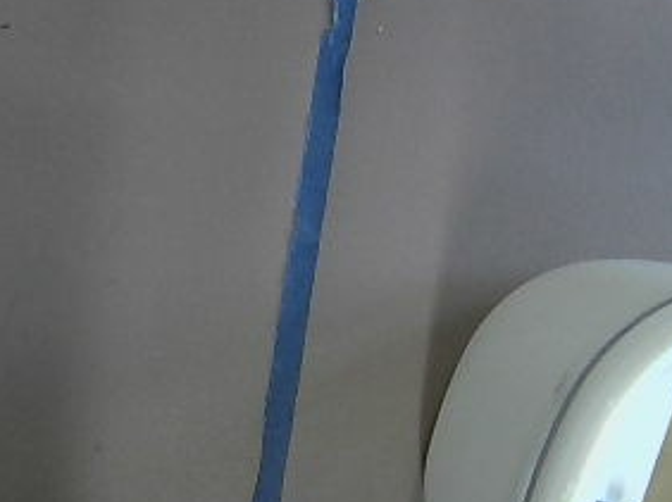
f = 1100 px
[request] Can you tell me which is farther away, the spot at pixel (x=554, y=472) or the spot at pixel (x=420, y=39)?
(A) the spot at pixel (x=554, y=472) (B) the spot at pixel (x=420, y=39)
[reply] B
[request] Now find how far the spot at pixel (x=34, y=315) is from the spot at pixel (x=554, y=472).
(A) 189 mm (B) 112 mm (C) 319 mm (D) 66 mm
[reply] A
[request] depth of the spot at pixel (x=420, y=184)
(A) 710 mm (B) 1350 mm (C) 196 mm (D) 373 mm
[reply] D
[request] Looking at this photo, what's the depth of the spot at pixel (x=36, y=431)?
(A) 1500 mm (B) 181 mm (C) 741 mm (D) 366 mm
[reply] D
